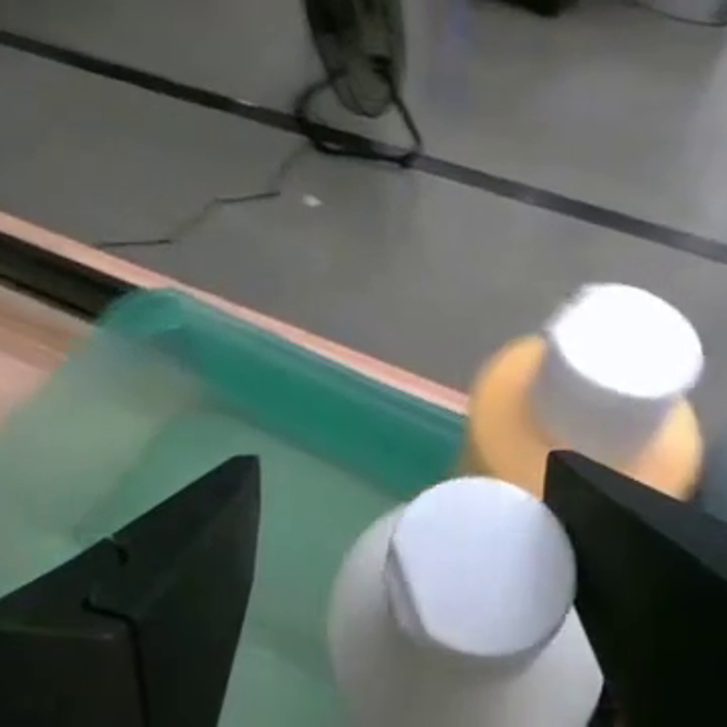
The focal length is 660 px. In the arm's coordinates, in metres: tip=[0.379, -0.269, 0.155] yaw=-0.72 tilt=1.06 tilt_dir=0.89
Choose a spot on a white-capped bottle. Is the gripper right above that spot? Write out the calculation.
White-capped bottle: at (471, 586)
Going straight down, the gripper lands at: (415, 705)
Gap right in the image ≈ 0.007 m
Gap up in the image ≈ -0.022 m (measured parallel to the ground, though from here the point appears above the landing spot)
Image right, in the arm's axes = (cos(yaw), sin(yaw)) = (cos(-0.72), sin(-0.72)) = (0.752, -0.659)
Image up, in the arm's axes = (-sin(yaw), cos(yaw)) = (0.659, 0.752)
Move = gap right × image right + gap up × image up = 0.007 × (0.752, -0.659) + (-0.022) × (0.659, 0.752) = (-0.009, -0.021) m
Goal = tip + move = (0.379, -0.269) + (-0.009, -0.021) = (0.370, -0.290) m
Distance to move = √((-0.009)² + (-0.021)²) = 0.023 m
Lined up (within 0.02 m)? 0.023 ≥ 0.02, so no
